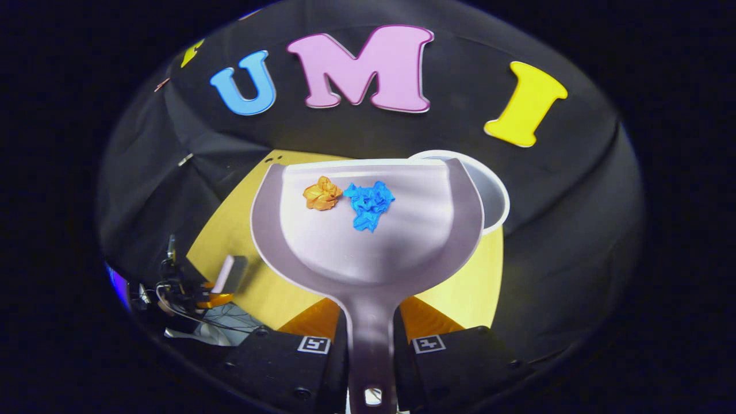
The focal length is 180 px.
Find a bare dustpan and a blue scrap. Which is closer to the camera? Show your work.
Bare dustpan: pixel (366, 268), depth ≈ 16.2 cm
Blue scrap: pixel (371, 199), depth ≈ 18.6 cm
Comparison: 16.2 < 18.6
Closer to the camera: bare dustpan
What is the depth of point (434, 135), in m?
0.458
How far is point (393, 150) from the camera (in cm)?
58.0
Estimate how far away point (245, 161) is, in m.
0.804
